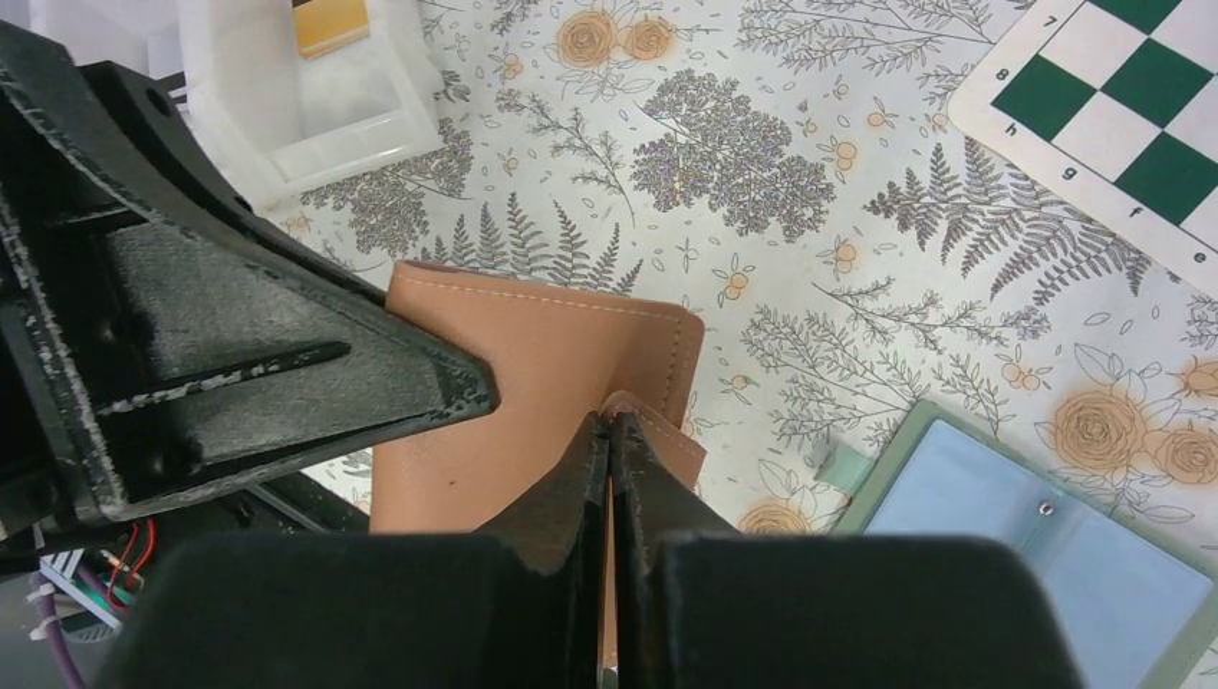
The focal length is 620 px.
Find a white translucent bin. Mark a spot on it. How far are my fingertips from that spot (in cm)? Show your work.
Where the fingertips would meet: at (611, 428), depth ~ 14.9 cm
White translucent bin: at (302, 122), depth ~ 42.4 cm
Forward = object depth - fingertip depth = 42.4 - 14.9 = 27.5 cm
Right of the fingertips ~ -21.4 cm
Down from the fingertips ~ -17.6 cm
Straight-line distance = sqrt(forward**2 + right**2 + down**2) = sqrt(27.5**2 + (-21.4)**2 + (-17.6)**2) = 39.0 cm
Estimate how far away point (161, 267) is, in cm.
13.3
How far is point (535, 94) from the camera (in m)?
0.399
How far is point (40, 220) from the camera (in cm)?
12.0
